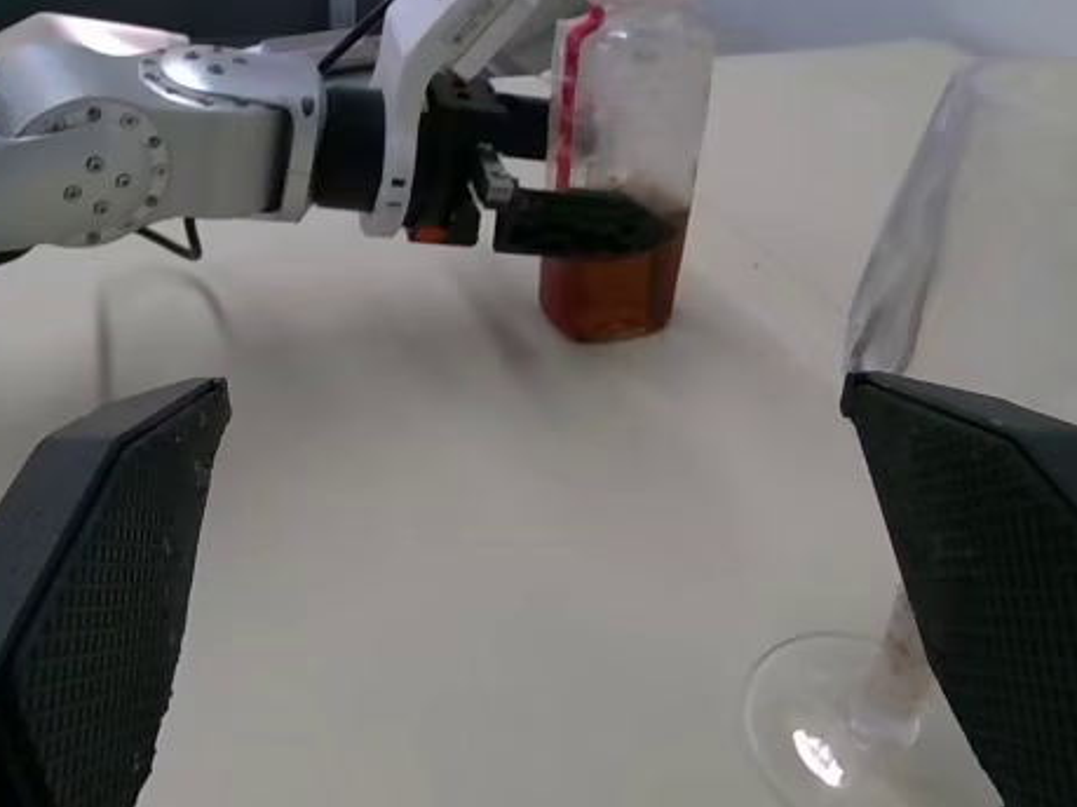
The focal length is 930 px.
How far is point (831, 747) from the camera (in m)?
0.24
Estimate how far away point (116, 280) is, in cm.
44.8
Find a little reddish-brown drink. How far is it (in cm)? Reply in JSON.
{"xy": [608, 292], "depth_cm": 40.3}
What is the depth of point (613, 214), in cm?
38.1
